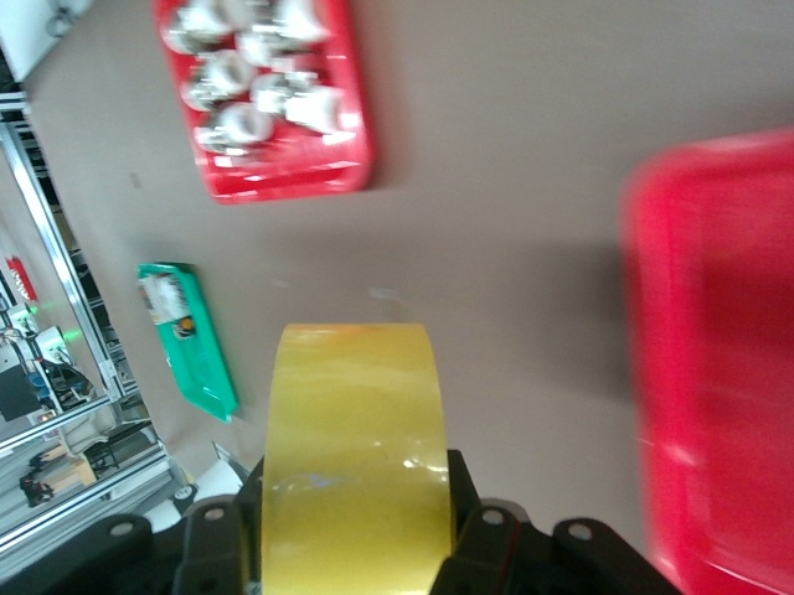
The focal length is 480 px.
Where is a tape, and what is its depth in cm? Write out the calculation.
Pixel: (356, 515)
Endpoints: (264, 459), (446, 459)
Size in the image = 446 - 264 = 182 px
True size ≈ 4.8 cm
Distance = focal length * true size / size in the image = 480 * 4.8 / 182 = 12.7 cm
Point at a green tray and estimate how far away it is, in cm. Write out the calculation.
Pixel: (189, 337)
Endpoints: (161, 263), (218, 418)
Size in the image = sqrt((218 - 161)^2 + (418 - 263)^2) = 165 px
True size ≈ 33.4 cm
Distance = focal length * true size / size in the image = 480 * 33.4 / 165 = 97.2 cm
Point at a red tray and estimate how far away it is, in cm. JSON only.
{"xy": [710, 229], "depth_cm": 28.2}
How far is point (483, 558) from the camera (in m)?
0.098
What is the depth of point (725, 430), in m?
0.318
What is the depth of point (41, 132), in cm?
130.4
